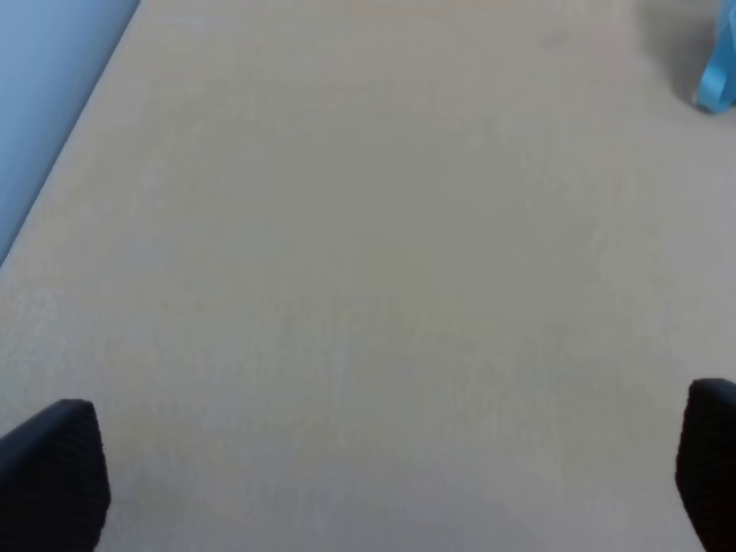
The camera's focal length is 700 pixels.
- What is the depth separation between the point at x=225, y=465 and the point at x=514, y=274, the farther of the two? Tell me briefly.
- By about 6.7 centimetres.
- how far is it the point at x=273, y=419 to the point at x=282, y=385
Tell me briefly.
- Somewhere around 2.0 centimetres.
- Tell me the distance from the camera to the point at x=653, y=381. Tell me briefly.
- Approximately 38.9 centimetres.
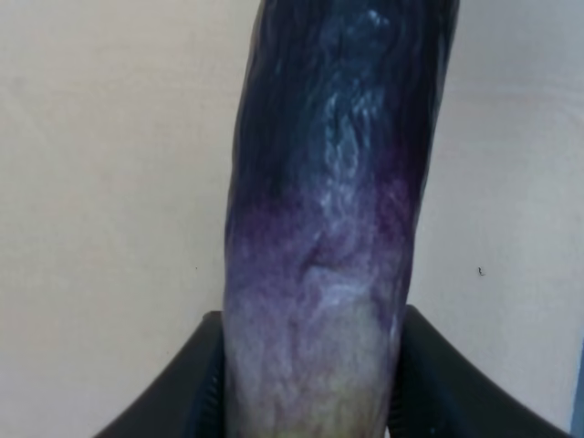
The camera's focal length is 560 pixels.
- What is the depth separation between the point at x=246, y=328 and the point at x=196, y=29, the farther of the two? Tell me briefly.
- By about 27.5 centimetres.
- how far is it the point at x=246, y=328 to the point at x=196, y=29
Tell me briefly.
- Somewhere around 31.3 centimetres.
- Tell me the distance from the camera to the point at x=470, y=199. Tell me briefly.
- Approximately 31.9 centimetres.
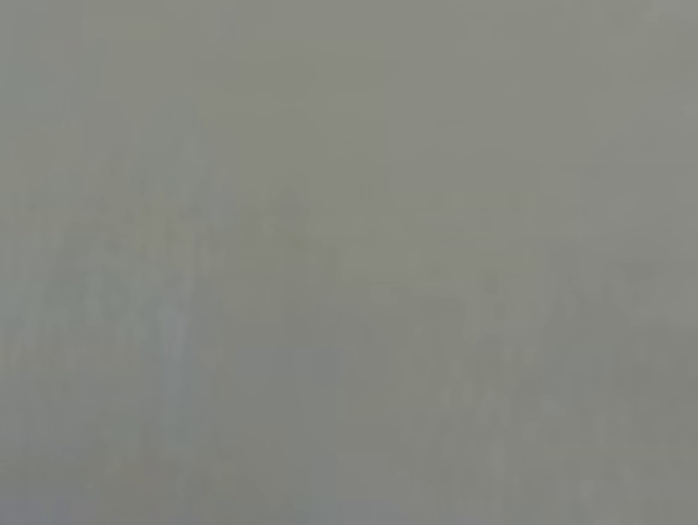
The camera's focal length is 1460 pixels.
- how far is it the point at x=280, y=453 to the point at x=540, y=468
Tell me briefly.
- Somewhere around 6.6 centimetres.
- Tell me the distance from the camera to the point at x=104, y=242. Tell me briefly.
- Approximately 40.5 centimetres.
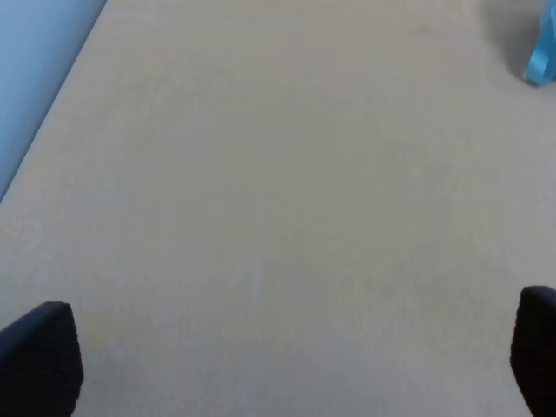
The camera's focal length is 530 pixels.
- how far is it the point at x=519, y=317 to the point at x=491, y=120
Tell me briefly.
- Somewhere around 40.0 centimetres.
- Tell me the distance from the camera to the point at x=263, y=260. Tell me briefly.
- Approximately 39.9 centimetres.
